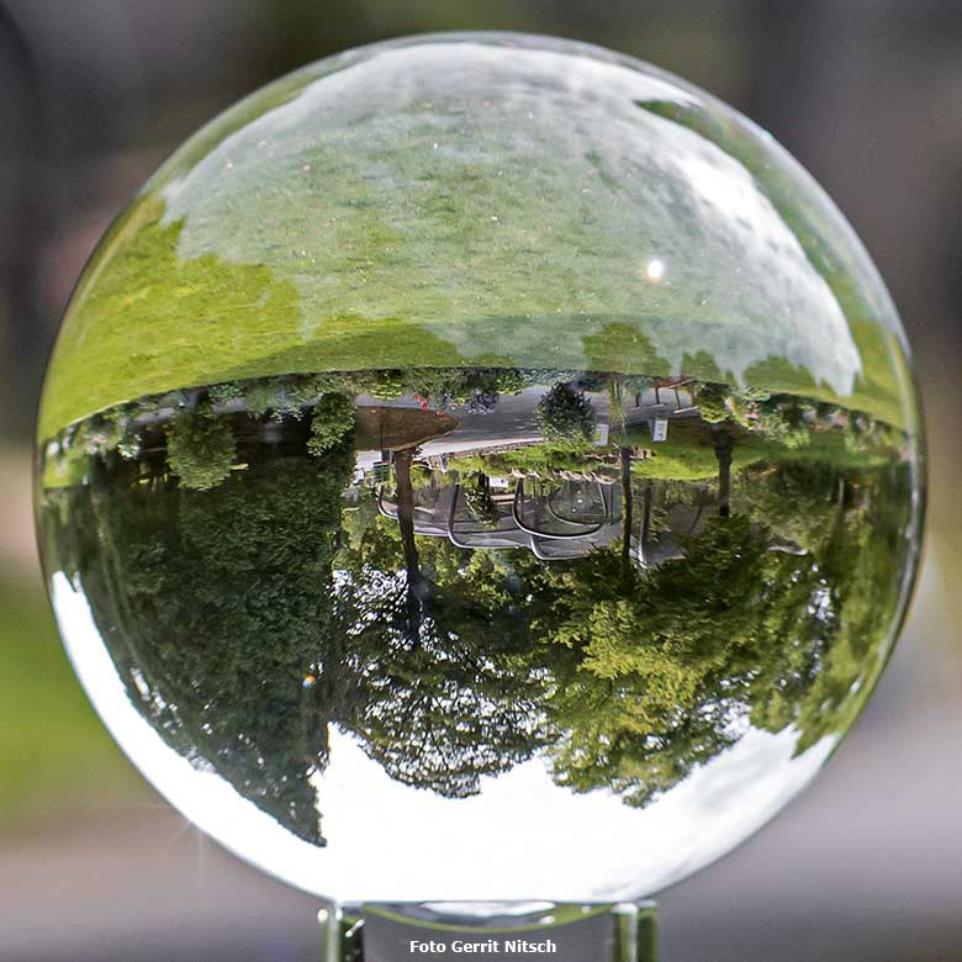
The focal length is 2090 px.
The glass sphere is how far from the camera, in mm? Roughly is fine. Answer: About 182mm.
Point (535, 530) is how far from the camera, in mm? Roughly is fine. Answer: About 183mm.
Point (449, 724) is how far from the camera, in mm? Roughly is fine. Answer: About 186mm.
